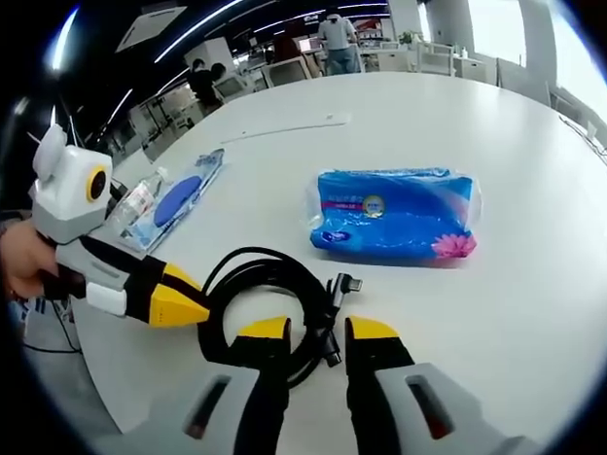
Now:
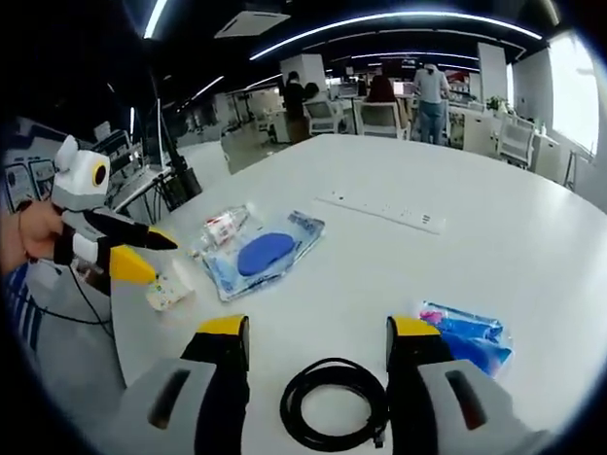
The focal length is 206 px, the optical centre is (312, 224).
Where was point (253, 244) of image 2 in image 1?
[166, 198]
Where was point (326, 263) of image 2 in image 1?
[231, 181]
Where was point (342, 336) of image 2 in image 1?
[253, 234]
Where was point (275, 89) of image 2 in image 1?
[186, 85]
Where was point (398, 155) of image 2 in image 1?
[302, 89]
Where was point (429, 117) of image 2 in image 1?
[340, 63]
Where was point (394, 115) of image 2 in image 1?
[303, 68]
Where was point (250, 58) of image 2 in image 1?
[155, 61]
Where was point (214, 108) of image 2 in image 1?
[131, 123]
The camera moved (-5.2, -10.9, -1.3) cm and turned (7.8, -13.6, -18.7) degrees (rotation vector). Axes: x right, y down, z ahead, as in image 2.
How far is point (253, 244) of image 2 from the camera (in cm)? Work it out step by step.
In image 1: (166, 198)
Lens distortion: too large to triangulate
Estimated depth ≈ 37.0 cm
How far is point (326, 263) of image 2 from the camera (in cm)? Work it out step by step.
In image 1: (231, 181)
Lens distortion: too large to triangulate
Estimated depth ≈ 31.9 cm
